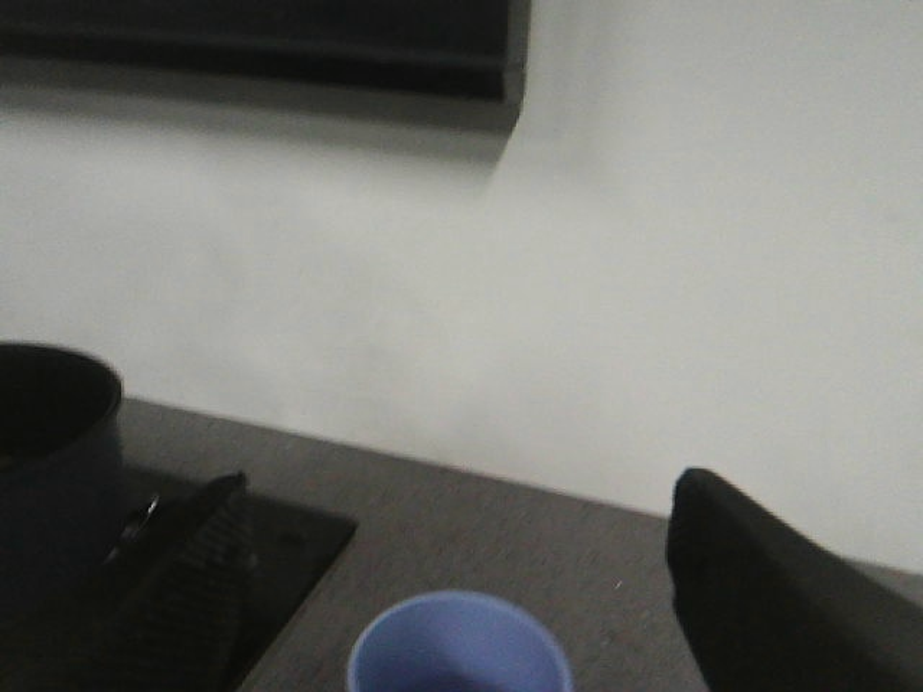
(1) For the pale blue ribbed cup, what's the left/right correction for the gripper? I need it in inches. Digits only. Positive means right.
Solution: -0.4
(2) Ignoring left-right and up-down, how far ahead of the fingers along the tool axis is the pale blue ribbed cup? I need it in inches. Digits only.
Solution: 5.8
